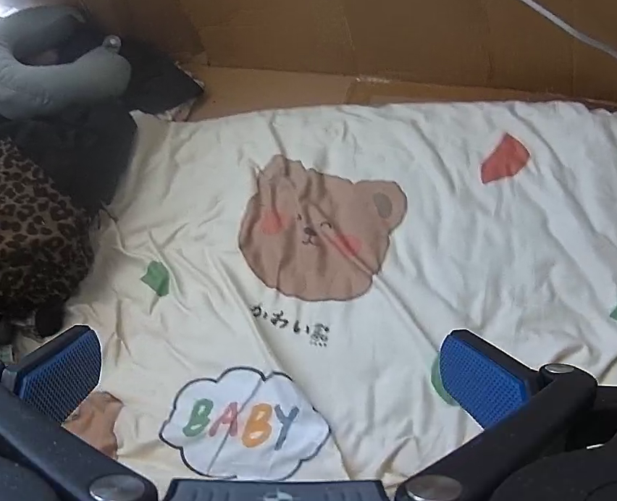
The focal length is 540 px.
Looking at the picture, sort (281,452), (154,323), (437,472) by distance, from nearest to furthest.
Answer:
(437,472), (281,452), (154,323)

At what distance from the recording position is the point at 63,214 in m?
0.66

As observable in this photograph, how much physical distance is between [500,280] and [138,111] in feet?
2.03

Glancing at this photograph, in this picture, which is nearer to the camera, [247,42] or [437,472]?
[437,472]

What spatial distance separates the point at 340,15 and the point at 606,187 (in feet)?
1.46

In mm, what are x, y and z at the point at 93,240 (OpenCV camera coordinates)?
(-306, -11, 721)

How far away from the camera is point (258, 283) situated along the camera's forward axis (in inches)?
25.00

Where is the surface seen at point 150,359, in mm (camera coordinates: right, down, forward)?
(-184, 130, 602)

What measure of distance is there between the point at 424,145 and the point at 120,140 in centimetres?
45.0

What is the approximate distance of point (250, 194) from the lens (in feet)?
2.34

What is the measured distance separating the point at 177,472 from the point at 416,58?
2.078 feet

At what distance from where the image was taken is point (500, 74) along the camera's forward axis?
68.9cm

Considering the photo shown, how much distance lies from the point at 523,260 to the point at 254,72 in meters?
0.57

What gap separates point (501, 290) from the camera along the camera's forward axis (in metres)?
0.55

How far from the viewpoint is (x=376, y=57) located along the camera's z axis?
0.77 metres

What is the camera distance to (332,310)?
1.943 ft

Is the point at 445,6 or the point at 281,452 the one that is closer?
the point at 281,452

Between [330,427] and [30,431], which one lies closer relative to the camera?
[30,431]

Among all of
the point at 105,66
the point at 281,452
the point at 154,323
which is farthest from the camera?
the point at 105,66

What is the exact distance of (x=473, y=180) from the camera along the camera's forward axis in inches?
24.85

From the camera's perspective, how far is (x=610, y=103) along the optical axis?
2.056ft

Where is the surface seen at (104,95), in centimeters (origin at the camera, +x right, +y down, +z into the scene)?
(-33.8, -25.3, 81.5)

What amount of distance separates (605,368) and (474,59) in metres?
0.45
